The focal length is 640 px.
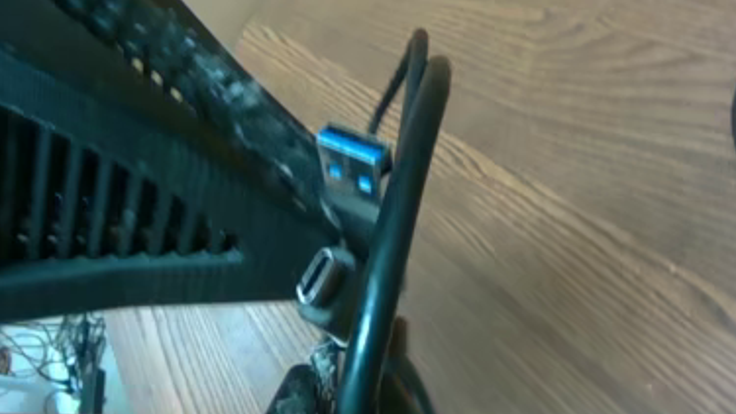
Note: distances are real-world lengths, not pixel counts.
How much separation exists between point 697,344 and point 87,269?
325 millimetres

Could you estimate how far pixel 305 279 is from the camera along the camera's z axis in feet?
0.348

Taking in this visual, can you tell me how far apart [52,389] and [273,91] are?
2507 mm

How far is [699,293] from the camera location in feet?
1.132

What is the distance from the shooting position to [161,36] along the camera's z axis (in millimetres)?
113

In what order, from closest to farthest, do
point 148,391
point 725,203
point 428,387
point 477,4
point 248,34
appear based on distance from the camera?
point 725,203 < point 428,387 < point 477,4 < point 148,391 < point 248,34

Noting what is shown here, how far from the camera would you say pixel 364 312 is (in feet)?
0.258

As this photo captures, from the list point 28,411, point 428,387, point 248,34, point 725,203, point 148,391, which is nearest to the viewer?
point 725,203

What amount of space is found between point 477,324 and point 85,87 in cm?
37.5

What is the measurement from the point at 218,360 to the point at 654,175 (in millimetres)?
426

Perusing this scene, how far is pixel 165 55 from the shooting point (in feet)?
0.375

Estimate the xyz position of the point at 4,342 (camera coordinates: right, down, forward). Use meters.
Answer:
(-1.827, 0.680, 3.215)

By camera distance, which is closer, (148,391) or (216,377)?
(216,377)

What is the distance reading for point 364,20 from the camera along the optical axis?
0.668 meters

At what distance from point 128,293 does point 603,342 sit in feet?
1.059

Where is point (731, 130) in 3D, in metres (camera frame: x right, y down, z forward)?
(0.209, -0.044, 0.363)

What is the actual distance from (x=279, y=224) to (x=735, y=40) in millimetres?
381

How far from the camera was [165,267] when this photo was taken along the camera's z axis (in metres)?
0.105

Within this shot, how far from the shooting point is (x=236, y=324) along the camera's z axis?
619 mm

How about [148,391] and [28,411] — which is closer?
[148,391]

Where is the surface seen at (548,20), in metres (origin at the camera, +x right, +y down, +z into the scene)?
(0.141, -0.146, 0.489)

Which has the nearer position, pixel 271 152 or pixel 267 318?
pixel 271 152

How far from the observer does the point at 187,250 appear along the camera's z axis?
0.106 m
